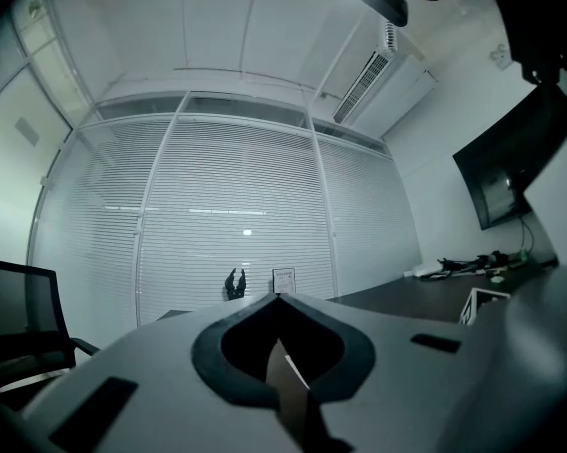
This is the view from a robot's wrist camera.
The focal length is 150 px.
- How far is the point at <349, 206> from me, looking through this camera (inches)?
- 49.2 in from the camera.
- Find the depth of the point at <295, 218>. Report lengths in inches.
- The point at <295, 218> sits about 42.2 in away.
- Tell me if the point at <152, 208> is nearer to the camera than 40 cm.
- No.
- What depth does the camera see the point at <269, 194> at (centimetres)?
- It's about 105.1 cm away.
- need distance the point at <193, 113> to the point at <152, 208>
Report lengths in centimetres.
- Best guess: 90.9 cm.
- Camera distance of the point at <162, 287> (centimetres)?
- 68.6 cm, roughly.
